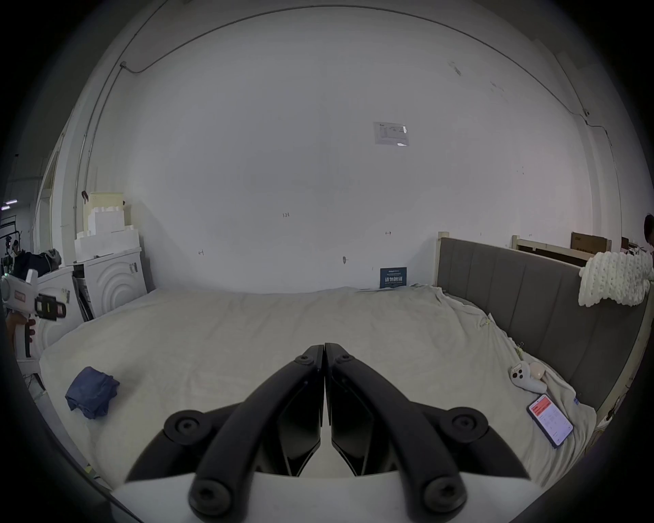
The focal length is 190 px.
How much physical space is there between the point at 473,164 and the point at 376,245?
38.91 inches

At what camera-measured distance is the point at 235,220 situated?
3.720ft

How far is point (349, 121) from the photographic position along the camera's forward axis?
3.284 feet

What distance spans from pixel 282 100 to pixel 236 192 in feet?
2.280

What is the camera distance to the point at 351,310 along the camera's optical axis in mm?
859

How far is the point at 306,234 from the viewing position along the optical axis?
45.27 inches

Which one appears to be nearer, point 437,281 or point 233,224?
point 437,281

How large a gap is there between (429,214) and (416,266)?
350mm

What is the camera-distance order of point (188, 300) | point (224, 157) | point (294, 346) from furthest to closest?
1. point (224, 157)
2. point (188, 300)
3. point (294, 346)

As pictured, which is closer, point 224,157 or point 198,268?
point 224,157

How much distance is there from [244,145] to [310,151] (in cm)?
44.3

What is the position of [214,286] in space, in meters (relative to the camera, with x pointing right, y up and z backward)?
(-0.802, -0.177, -1.222)

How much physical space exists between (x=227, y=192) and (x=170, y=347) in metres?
0.963

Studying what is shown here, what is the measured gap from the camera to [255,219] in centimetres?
113.3

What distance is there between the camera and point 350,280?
1201mm

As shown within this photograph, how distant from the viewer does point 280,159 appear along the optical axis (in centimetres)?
105.7

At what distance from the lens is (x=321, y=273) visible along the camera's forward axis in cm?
119.4

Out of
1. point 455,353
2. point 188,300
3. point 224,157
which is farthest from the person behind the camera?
point 224,157

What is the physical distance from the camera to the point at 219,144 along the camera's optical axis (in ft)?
3.365

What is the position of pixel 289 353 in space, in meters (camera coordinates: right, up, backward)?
(-0.121, -0.291, -0.565)

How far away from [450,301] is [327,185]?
916 millimetres

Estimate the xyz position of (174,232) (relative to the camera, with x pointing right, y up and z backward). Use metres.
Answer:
(-1.145, 0.220, -1.151)
